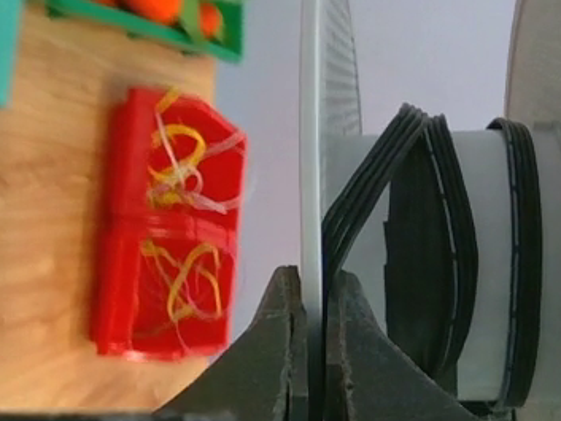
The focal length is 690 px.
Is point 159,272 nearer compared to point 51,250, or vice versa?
point 51,250

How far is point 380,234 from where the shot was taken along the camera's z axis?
163 mm

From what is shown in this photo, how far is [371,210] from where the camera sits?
5.79 inches

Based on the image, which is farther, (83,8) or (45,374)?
(45,374)

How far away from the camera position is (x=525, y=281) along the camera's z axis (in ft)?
0.53

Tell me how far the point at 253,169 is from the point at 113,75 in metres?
0.33

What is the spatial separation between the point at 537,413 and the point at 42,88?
18.67 inches

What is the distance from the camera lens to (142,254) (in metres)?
0.63

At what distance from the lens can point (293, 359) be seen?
95mm

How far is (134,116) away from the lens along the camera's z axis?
62.4 centimetres

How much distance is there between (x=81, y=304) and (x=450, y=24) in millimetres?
566

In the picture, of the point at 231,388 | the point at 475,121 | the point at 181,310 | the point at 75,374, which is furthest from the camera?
the point at 475,121

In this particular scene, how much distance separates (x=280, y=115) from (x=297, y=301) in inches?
32.57

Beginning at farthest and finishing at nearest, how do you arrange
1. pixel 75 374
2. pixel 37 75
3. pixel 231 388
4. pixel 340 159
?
pixel 75 374
pixel 37 75
pixel 340 159
pixel 231 388

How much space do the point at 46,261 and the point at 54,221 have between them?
0.03 m

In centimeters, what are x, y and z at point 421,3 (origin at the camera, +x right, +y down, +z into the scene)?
(18.4, -26.8, 87.6)

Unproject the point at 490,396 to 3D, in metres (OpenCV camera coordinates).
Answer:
(0.054, 0.047, 0.173)

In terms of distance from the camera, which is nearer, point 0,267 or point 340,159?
point 340,159

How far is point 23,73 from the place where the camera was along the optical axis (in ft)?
1.72

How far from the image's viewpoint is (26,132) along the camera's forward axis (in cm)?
53.1

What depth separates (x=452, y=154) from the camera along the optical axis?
16.4 centimetres

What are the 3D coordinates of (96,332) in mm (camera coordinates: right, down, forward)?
(-161, 107, 616)

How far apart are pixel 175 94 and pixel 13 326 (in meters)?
0.25
